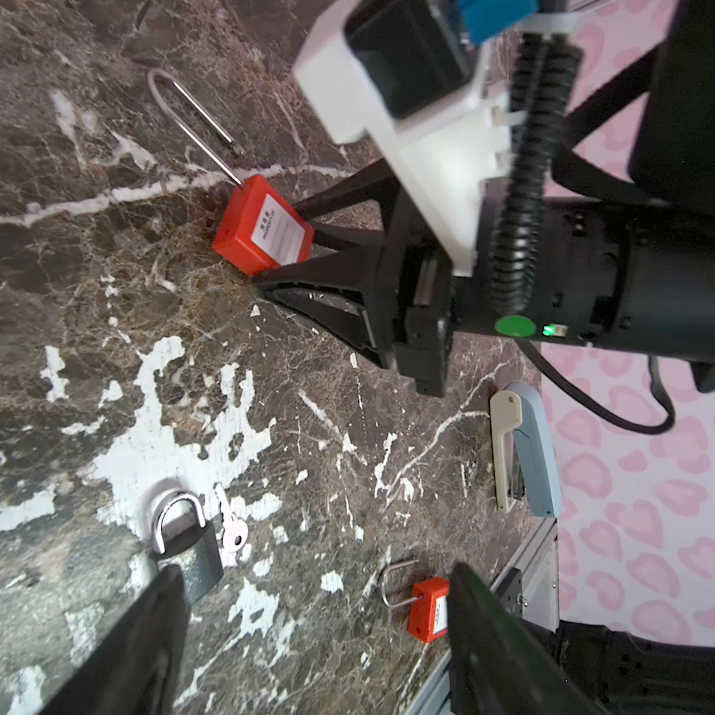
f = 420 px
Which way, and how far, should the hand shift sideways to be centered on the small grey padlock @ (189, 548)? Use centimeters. 5.7 cm left to line up with the small grey padlock @ (189, 548).
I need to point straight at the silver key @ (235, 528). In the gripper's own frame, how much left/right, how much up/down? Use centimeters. In gripper coordinates, pointing the fingers straight at the silver key @ (235, 528) calls for a shift of 4.1 cm left and 10.1 cm down.
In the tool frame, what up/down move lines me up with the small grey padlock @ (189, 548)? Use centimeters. In the gripper's own frame, the vertical correction needed to align with the small grey padlock @ (189, 548) is 8.2 cm down.
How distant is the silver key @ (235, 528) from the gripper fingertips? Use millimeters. About 152 mm straight-line.
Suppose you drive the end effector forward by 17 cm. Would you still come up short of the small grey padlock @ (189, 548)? nope
